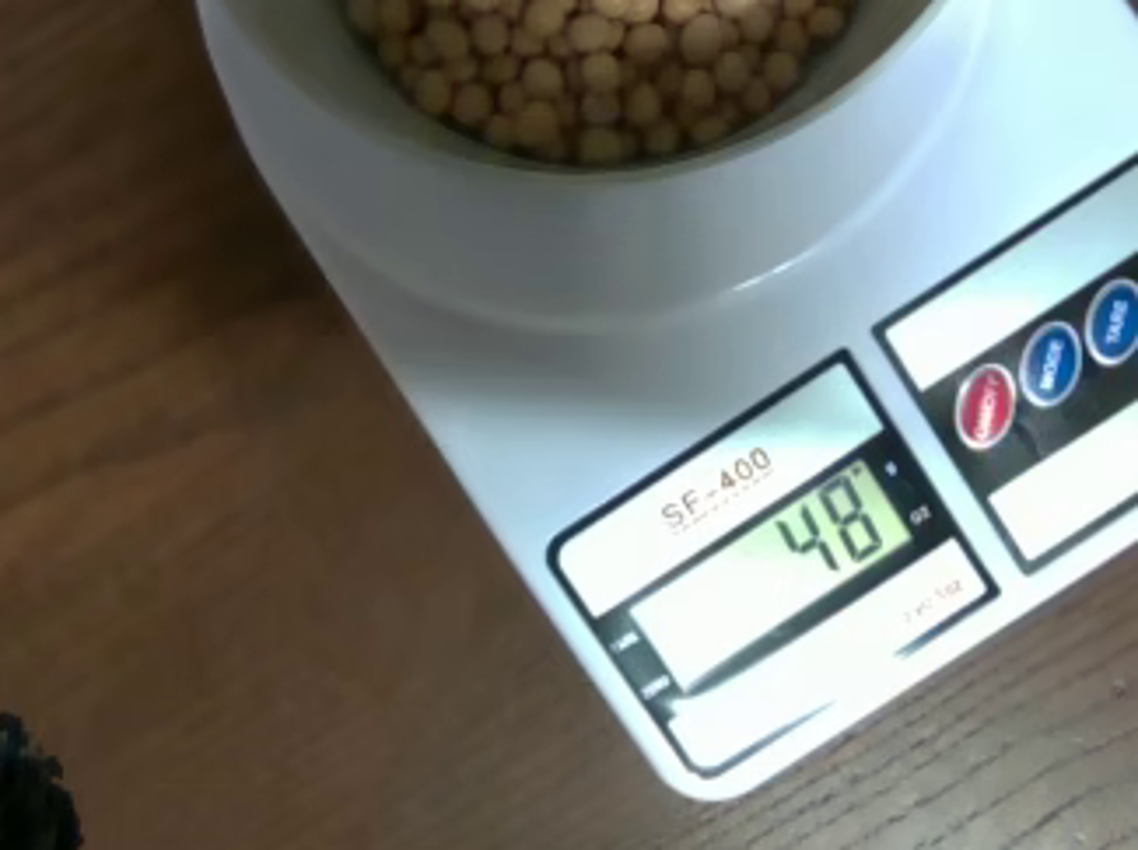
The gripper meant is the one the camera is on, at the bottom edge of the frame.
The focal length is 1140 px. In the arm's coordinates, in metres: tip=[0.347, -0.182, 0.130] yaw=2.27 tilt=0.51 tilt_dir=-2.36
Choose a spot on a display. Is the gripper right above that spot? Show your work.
Display: pixel (789, 554)
Going straight down, the gripper lands at: (635, 623)
Offset right in the picture: about 0.029 m
Offset up in the picture: about 0.013 m
Picture right, in the arm's axes = (cos(yaw), sin(yaw)) = (cos(2.27), sin(2.27)) = (-0.644, 0.765)
Picture up, in the arm's axes = (-sin(yaw), cos(yaw)) = (-0.765, -0.644)
Move = offset right * picture right + offset up * picture up = 0.029 * (-0.644, 0.765) + 0.013 * (-0.765, -0.644) = (-0.029, 0.014) m
Goal = tip + move = (0.347, -0.182) + (-0.029, 0.014) = (0.318, -0.168) m
Length of the move = sqrt((-0.029)^2 + 0.014^2) = 0.032 m
Lined up (within 0.02 m)? 0.032 >= 0.02, so no
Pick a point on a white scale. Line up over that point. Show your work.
White scale: pixel (1080, 302)
Going straight down, the gripper lands at: (635, 623)
Offset right in the picture: about 0.082 m
Offset up in the picture: about 0.060 m
Picture right, in the arm's axes = (cos(yaw), sin(yaw)) = (cos(2.27), sin(2.27)) = (-0.644, 0.765)
Picture up, in the arm's axes = (-sin(yaw), cos(yaw)) = (-0.765, -0.644)
Move = offset right * picture right + offset up * picture up = 0.082 * (-0.644, 0.765) + 0.060 * (-0.765, -0.644) = (-0.099, 0.024) m
Goal = tip + move = (0.347, -0.182) + (-0.099, 0.024) = (0.248, -0.158) m
Length of the move = sqrt((-0.099)^2 + 0.024^2) = 0.102 m
Already lined up (within 0.02 m)? 0.102 >= 0.02, so no
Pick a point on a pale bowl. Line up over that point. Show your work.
Pale bowl: pixel (607, 180)
Going straight down, the gripper lands at: (635, 623)
Offset right in the picture: about -0.002 m
Offset up in the picture: about 0.066 m
Picture right, in the arm's axes = (cos(yaw), sin(yaw)) = (cos(2.27), sin(2.27)) = (-0.644, 0.765)
Picture up, in the arm's axes = (-sin(yaw), cos(yaw)) = (-0.765, -0.644)
Move = offset right * picture right + offset up * picture up = -0.002 * (-0.644, 0.765) + 0.066 * (-0.765, -0.644) = (-0.049, -0.044) m
Goal = tip + move = (0.347, -0.182) + (-0.049, -0.044) = (0.298, -0.226) m
Length of the move = sqrt((-0.049)^2 + (-0.044)^2) = 0.066 m
Already lined up (within 0.02 m)? 0.066 >= 0.02, so no
